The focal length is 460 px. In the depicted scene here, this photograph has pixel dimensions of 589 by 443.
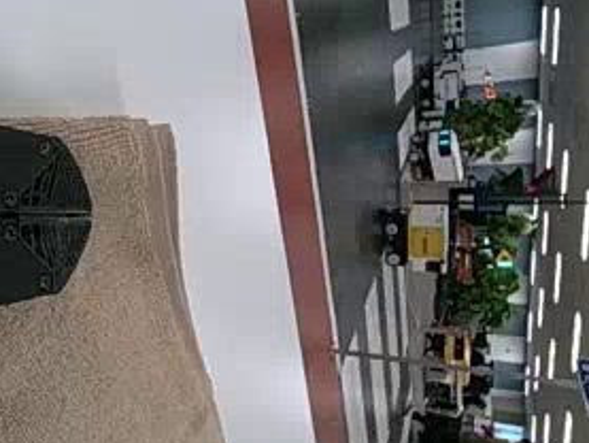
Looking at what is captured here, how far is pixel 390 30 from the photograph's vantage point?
6.02 m

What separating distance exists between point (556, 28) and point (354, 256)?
9.30 metres

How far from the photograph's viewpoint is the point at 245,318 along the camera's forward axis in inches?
15.15

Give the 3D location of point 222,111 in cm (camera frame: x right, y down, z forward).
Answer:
(-5.5, -8.2, 34.1)

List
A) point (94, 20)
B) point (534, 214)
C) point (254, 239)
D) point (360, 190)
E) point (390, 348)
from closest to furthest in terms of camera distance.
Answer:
point (94, 20) < point (254, 239) < point (360, 190) < point (390, 348) < point (534, 214)

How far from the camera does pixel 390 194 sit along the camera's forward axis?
19.496 feet

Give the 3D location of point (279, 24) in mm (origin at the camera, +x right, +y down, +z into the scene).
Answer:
(-93, -1160, 2697)

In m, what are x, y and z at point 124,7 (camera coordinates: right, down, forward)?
(-0.094, -0.118, 0.243)

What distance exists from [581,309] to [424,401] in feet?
9.91

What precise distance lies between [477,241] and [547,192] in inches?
241.53

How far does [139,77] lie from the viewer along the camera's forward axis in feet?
0.84

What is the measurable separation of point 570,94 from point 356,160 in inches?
271.37

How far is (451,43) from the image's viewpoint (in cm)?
1308.6

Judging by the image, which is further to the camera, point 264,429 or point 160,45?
point 264,429

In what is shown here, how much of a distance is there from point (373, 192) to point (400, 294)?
194.0cm

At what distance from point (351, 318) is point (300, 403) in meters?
3.77

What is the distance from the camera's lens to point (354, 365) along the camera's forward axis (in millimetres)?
4163

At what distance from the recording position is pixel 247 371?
390 millimetres

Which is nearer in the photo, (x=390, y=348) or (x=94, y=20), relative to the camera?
(x=94, y=20)

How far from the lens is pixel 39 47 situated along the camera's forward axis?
19.9cm

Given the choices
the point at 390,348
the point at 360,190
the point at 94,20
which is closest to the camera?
the point at 94,20

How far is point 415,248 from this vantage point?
5.29 metres

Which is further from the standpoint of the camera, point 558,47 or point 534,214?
point 534,214
